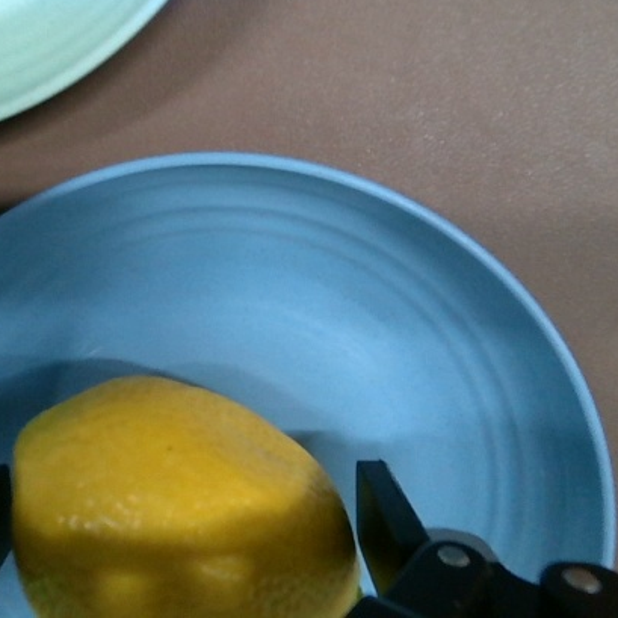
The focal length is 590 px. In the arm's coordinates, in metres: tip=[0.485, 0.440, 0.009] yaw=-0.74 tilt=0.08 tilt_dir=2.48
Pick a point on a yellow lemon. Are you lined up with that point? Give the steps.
Yellow lemon: pixel (185, 499)
Where the gripper would land: (185, 470)
Error right in the image: about 0.006 m
Error up in the image: about 0.017 m (measured in the arm's xy plane; from this camera angle, the point appears below the landing spot)
Image right, in the arm's axes = (cos(yaw), sin(yaw)) = (cos(-0.74), sin(-0.74)) = (0.738, -0.674)
Image up, in the arm's axes = (-sin(yaw), cos(yaw)) = (0.674, 0.738)
Move = error right * image right + error up * image up = 0.006 * (0.738, -0.674) + 0.017 * (0.674, 0.738) = (0.016, 0.009) m
New position = tip + move = (0.485, 0.440) + (0.016, 0.009) = (0.501, 0.449) m
Distance to move = sqrt(0.016^2 + 0.009^2) = 0.018 m
Lined up (within 0.02 m)? 0.018 < 0.02, so yes
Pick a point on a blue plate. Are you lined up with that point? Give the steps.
Blue plate: pixel (342, 286)
Where the gripper would land: (185, 470)
Error right in the image: about 0.043 m
Error up in the image: about 0.053 m
Image right, in the arm's axes = (cos(yaw), sin(yaw)) = (cos(-0.74), sin(-0.74)) = (0.738, -0.674)
Image up, in the arm's axes = (-sin(yaw), cos(yaw)) = (0.674, 0.738)
Move = error right * image right + error up * image up = 0.043 * (0.738, -0.674) + 0.053 * (0.674, 0.738) = (0.067, 0.010) m
New position = tip + move = (0.485, 0.440) + (0.067, 0.010) = (0.552, 0.450) m
Distance to move = sqrt(0.067^2 + 0.010^2) = 0.068 m
Lined up (within 0.02 m)? 0.068 >= 0.02, so no
